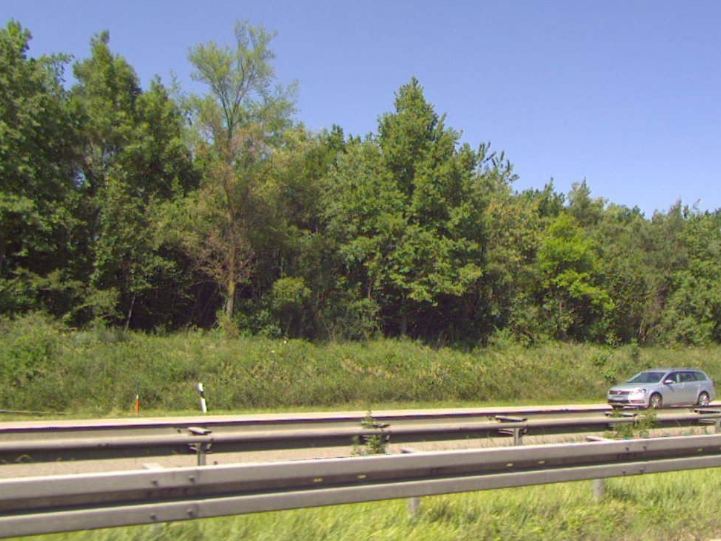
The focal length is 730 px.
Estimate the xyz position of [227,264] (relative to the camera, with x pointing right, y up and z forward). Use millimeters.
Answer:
(-7344, 245, 40300)

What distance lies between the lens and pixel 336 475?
476 centimetres

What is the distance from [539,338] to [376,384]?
15.6 m

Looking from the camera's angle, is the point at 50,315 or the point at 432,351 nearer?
the point at 50,315

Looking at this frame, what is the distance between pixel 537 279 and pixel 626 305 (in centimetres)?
693

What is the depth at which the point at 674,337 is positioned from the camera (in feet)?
160

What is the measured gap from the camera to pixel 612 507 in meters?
5.91

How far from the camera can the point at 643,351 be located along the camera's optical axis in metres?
41.3

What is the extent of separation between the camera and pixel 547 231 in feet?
139

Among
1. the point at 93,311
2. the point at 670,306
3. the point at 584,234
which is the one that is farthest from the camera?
the point at 670,306

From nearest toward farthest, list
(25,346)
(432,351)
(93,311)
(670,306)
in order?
1. (25,346)
2. (93,311)
3. (432,351)
4. (670,306)

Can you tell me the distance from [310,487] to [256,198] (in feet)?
97.6

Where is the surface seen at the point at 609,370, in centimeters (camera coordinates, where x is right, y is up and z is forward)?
(1321, -514, 3887)

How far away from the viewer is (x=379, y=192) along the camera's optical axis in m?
40.9

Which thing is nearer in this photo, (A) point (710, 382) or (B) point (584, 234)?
(A) point (710, 382)

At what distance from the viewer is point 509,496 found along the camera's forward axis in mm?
5982

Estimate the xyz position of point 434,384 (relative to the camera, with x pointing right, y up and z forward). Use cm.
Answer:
(329, -492, 3249)

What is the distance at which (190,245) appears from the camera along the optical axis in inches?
1382

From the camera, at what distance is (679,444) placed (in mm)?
6615

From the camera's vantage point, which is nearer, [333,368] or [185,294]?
[333,368]

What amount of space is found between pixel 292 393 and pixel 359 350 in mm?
4856

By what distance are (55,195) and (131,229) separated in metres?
3.32

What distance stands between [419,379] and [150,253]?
546 inches
